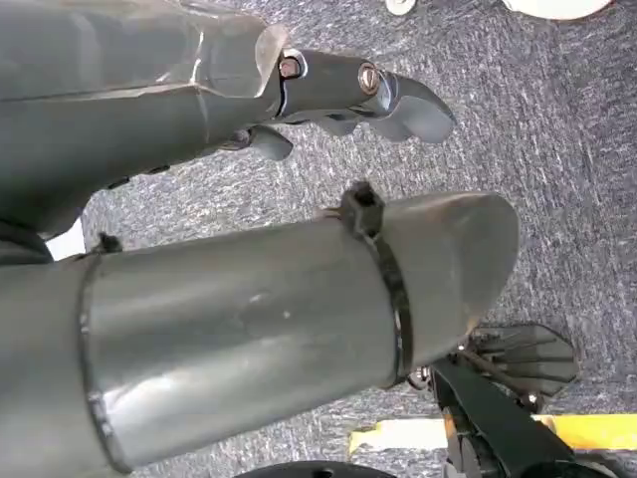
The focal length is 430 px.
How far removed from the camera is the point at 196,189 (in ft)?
2.858

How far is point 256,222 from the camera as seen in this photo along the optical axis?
2.604 feet

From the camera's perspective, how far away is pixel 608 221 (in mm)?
494

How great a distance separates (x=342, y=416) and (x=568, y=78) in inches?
23.87

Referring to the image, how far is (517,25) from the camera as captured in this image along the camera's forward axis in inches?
21.27

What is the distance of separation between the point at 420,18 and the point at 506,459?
578 millimetres

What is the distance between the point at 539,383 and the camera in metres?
0.533

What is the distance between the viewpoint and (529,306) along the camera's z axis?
54.5 centimetres

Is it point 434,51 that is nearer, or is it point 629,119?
point 629,119

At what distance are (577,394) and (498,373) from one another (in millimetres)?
99

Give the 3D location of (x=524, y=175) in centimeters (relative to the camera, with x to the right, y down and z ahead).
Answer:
(27.0, -8.3, 54.4)

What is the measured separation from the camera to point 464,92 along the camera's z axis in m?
0.581

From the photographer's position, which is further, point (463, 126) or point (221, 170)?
point (221, 170)

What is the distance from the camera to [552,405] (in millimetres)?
534

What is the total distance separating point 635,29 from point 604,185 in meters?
0.184

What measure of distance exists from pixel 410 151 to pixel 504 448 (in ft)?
1.463

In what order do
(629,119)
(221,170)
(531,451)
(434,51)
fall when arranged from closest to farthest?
(531,451) → (629,119) → (434,51) → (221,170)

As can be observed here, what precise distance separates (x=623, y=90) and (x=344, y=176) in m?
0.388

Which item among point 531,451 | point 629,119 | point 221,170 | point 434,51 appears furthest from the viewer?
point 221,170

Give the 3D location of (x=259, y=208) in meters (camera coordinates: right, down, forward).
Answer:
(-0.107, -0.055, 0.789)

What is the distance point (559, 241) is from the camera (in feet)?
1.717

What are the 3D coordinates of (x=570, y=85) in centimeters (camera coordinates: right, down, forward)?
(31.5, -19.2, 51.0)

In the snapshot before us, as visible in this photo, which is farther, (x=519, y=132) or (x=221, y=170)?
(x=221, y=170)
